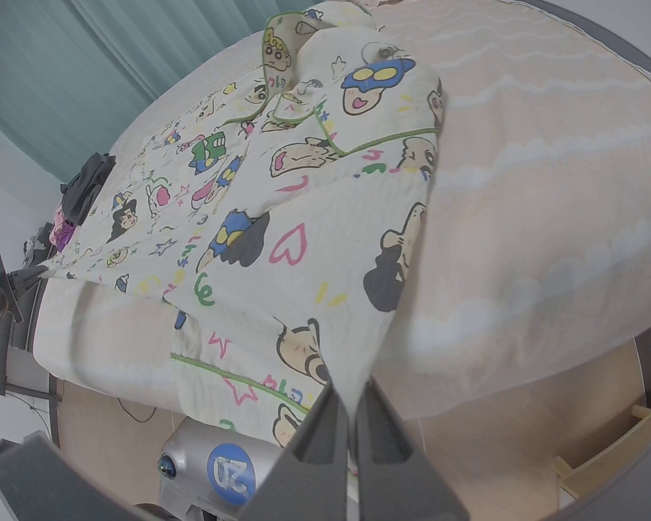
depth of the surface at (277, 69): 20 cm.
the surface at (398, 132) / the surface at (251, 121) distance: 19 cm.
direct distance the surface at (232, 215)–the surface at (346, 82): 13 cm.
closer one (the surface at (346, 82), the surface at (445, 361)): The surface at (445, 361).
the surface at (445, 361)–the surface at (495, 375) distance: 3 cm.
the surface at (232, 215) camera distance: 14 cm.
